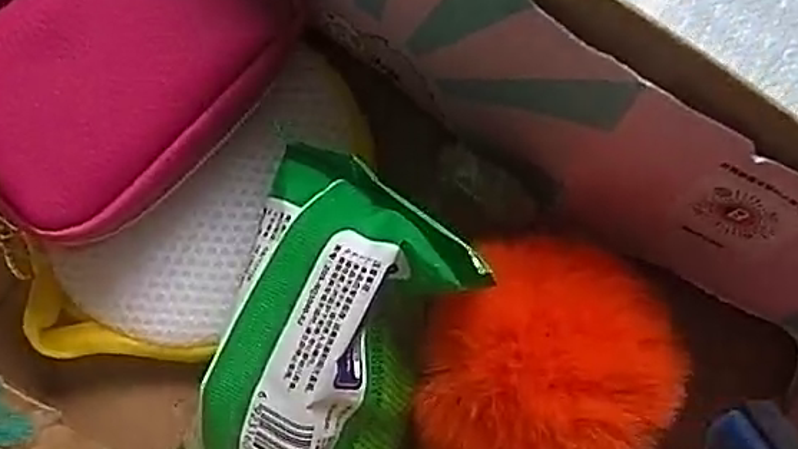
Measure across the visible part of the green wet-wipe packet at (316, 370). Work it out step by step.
Real size ≈ 4.9 cm
Opposite edges: (225, 336), (409, 405)
Apparent size = √((409 − 225)² + (405 − 336)²) = 197 px
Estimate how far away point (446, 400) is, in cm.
20.2
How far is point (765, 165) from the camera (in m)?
0.18
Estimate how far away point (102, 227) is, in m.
0.22
